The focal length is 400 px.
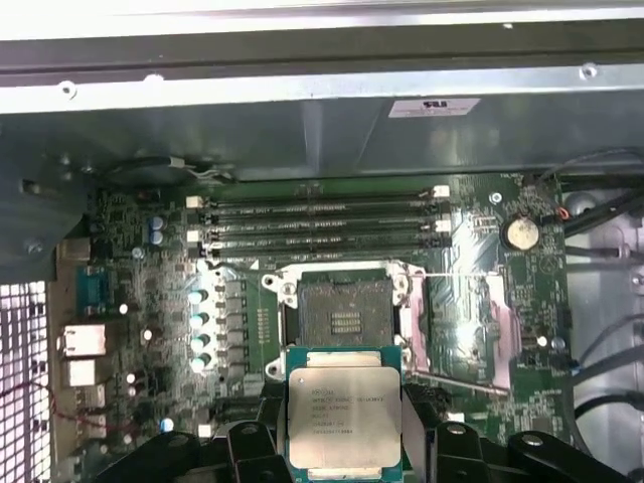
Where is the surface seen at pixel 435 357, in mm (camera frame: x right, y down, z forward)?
(73, 70, 253)

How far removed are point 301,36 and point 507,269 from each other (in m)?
0.208

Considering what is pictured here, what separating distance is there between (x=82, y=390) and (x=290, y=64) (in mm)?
228

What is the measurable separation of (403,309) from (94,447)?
0.665ft

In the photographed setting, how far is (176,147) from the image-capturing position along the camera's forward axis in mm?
186

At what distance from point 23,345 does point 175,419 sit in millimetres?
97

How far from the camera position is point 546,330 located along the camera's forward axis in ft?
0.833

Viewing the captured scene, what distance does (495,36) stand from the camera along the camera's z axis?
0.341ft

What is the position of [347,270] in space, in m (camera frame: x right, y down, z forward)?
(0.017, 0.014, 0.252)

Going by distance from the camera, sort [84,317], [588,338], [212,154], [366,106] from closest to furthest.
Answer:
[366,106] → [212,154] → [84,317] → [588,338]

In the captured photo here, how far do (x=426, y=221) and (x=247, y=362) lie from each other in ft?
0.468

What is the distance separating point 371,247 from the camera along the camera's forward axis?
252 mm

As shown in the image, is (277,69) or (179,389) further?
(179,389)

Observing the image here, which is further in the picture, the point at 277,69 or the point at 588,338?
the point at 588,338

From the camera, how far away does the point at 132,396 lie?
247 mm

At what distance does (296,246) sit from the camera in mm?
252

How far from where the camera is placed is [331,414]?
152 mm

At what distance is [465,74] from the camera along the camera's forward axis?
4.14 inches

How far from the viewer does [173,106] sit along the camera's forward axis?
106mm

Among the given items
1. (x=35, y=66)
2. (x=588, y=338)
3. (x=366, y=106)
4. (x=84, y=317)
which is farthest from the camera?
(x=588, y=338)

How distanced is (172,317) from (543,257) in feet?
0.788

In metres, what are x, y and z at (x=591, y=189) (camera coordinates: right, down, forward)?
(0.186, -0.040, 0.270)

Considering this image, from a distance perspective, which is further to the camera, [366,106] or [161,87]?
[366,106]
